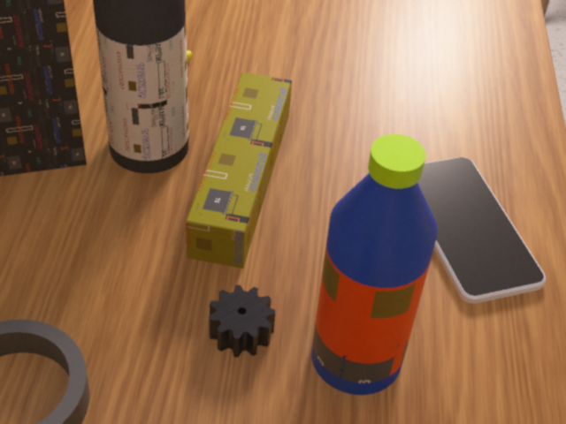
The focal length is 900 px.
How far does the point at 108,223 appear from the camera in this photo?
2.294 feet

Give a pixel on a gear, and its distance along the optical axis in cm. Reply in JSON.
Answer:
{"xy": [241, 321], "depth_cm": 61.4}

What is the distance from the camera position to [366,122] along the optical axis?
801mm

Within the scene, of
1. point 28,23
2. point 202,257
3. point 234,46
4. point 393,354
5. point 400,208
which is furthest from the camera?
point 234,46

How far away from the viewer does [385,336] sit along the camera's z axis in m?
0.558

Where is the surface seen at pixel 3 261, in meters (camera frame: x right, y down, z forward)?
(-0.208, 0.037, 0.667)

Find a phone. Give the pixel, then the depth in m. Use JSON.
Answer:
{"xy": [476, 234], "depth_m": 0.703}

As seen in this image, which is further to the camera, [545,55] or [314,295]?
[545,55]

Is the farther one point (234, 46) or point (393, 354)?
point (234, 46)

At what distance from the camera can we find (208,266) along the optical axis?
67.5 centimetres

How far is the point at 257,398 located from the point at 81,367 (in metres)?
0.118

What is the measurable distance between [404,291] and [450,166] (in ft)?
0.827

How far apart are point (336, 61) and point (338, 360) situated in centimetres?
36.8

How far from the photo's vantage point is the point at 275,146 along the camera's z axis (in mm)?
737

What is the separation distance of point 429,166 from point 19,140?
334 mm

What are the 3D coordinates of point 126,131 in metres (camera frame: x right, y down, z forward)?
(-0.124, -0.064, 0.709)

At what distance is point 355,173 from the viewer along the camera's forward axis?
75.5 cm

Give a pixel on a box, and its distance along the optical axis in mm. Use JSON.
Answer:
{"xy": [239, 171], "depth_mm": 687}

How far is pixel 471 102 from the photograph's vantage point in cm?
82.9

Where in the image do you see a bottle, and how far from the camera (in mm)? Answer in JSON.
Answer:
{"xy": [374, 271], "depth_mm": 512}

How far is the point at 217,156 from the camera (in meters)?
0.698
